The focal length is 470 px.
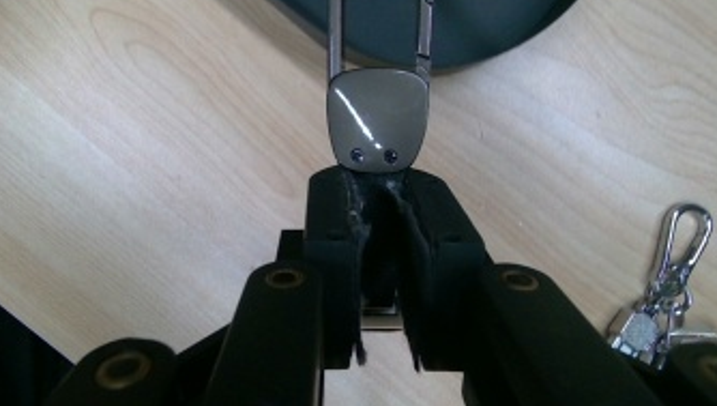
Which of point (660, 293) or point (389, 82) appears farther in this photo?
point (660, 293)

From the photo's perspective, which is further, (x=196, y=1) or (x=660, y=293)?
(x=660, y=293)

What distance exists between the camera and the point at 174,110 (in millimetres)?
211

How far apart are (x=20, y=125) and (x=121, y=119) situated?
0.156 feet

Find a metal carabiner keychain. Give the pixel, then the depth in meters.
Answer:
(378, 95), 0.097 meters

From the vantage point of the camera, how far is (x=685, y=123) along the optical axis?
0.227 m

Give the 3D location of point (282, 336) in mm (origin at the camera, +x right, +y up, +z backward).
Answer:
(-10, -17, -61)

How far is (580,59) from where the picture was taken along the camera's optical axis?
22.0 centimetres

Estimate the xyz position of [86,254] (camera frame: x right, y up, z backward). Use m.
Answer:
(-0.130, -0.025, -0.217)

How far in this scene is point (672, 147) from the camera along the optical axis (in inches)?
8.99

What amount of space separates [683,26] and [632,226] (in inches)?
3.78

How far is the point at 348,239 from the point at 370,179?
2.5 cm

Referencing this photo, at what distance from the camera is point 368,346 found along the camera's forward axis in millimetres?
232

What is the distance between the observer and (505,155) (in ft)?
0.734

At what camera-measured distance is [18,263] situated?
0.215m

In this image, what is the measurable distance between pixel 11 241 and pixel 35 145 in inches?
1.89

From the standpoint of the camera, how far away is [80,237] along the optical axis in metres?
0.215

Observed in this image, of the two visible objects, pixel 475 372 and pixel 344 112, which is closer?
pixel 475 372
